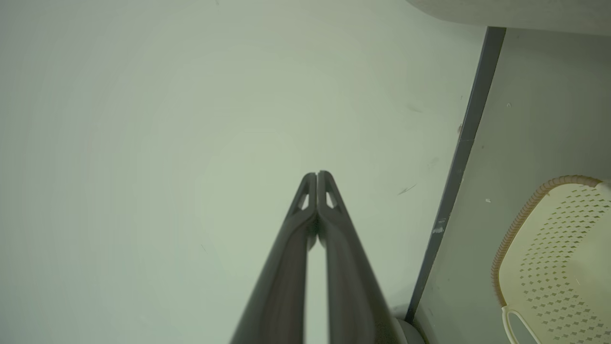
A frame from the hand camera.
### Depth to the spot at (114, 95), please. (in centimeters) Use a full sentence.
Looking through the camera, the spot at (114, 95) is about 46.7 cm away.

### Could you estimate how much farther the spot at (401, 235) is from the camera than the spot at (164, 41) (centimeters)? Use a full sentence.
Along the optical axis, the spot at (401, 235) is offset behind the spot at (164, 41) by 40.3 cm.

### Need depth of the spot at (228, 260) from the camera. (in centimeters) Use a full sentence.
The camera is separated from the spot at (228, 260) by 79.0 cm.

